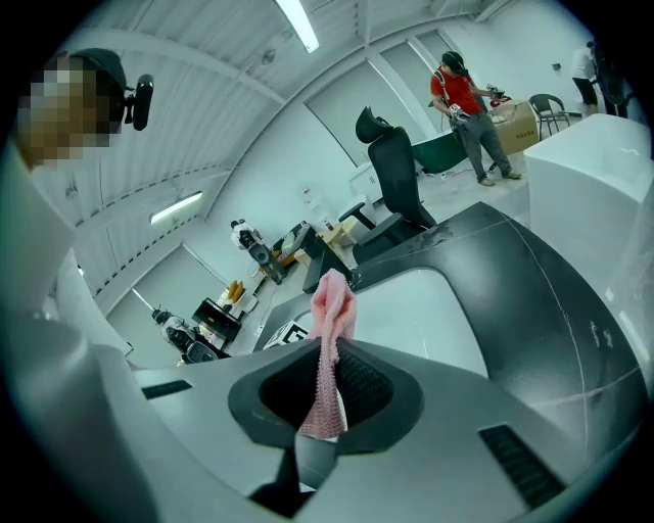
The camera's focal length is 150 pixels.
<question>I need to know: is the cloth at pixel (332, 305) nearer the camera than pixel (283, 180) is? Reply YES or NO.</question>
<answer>YES</answer>
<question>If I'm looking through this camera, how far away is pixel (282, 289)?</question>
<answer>3.04 meters</answer>
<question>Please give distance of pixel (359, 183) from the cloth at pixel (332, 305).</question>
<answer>2.86 meters</answer>
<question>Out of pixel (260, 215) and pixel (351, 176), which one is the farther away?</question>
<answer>Pixel (260, 215)</answer>
